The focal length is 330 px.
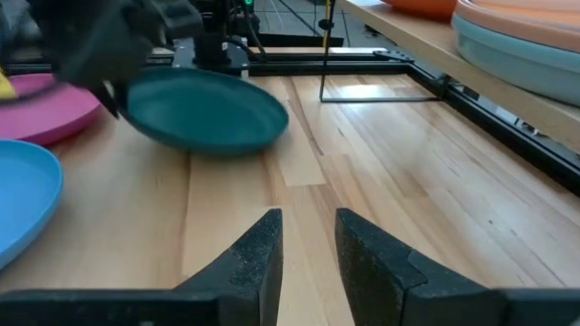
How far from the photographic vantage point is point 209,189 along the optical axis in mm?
308

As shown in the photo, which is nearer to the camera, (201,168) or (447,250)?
(447,250)

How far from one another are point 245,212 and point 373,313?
0.722ft

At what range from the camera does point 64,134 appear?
0.350 metres

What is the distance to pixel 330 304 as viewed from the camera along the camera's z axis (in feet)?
0.715

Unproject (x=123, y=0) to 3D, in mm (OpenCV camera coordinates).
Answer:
(-128, -126, 246)

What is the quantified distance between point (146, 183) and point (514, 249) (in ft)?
1.085

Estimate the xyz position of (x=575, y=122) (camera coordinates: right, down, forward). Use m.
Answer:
(0.115, -0.016, 0.132)

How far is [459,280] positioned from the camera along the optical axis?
6.2 cm

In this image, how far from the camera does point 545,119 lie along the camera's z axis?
0.469 feet

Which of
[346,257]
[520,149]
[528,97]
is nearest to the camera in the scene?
[346,257]

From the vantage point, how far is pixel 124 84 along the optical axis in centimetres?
31.1

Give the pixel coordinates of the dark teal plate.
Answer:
(209, 117)

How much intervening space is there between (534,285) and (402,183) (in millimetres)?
133

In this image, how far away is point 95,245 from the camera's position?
24.5cm

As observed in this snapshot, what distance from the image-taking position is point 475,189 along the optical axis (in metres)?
0.332

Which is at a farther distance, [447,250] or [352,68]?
[352,68]

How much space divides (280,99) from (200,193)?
23.1 centimetres
